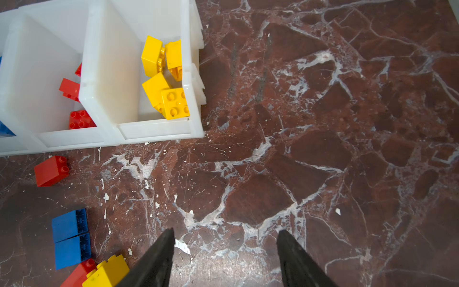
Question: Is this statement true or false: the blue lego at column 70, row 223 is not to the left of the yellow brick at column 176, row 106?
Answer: False

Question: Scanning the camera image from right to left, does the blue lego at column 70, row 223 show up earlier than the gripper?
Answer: No

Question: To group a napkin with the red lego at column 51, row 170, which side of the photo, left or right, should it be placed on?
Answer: Left

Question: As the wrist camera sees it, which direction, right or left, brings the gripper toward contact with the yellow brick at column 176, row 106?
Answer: Left

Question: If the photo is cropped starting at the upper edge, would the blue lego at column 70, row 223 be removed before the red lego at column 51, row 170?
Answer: No

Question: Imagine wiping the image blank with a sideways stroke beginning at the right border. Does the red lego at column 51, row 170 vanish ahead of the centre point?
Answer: No

